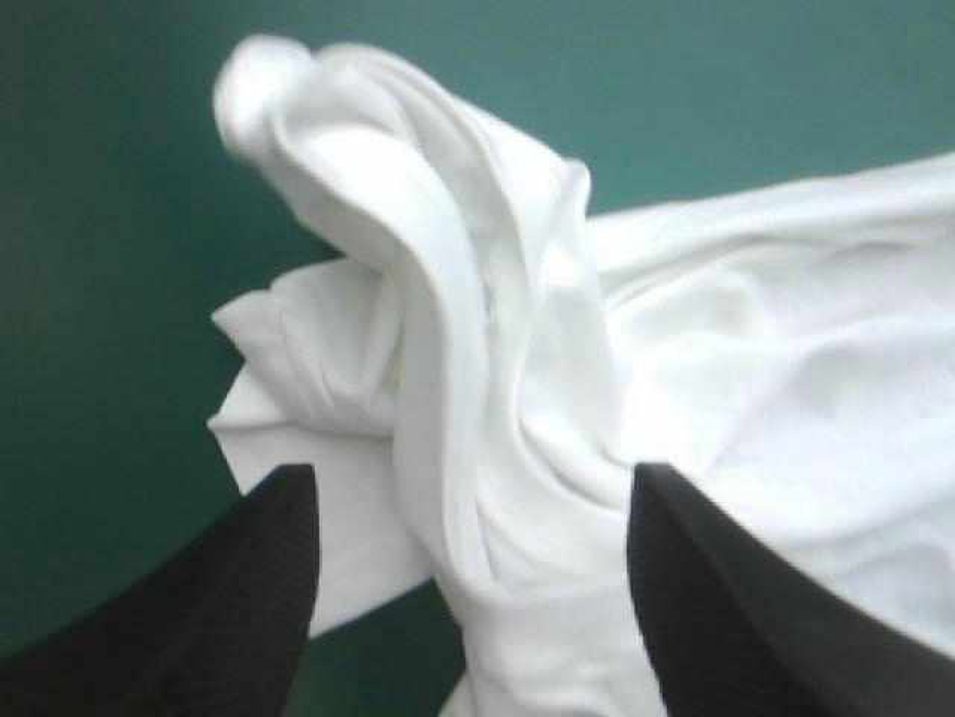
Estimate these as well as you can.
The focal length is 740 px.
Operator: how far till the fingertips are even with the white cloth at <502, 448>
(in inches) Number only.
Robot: 4.2
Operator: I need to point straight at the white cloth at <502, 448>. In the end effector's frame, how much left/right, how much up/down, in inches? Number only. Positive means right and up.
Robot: [0.4, -2.0]
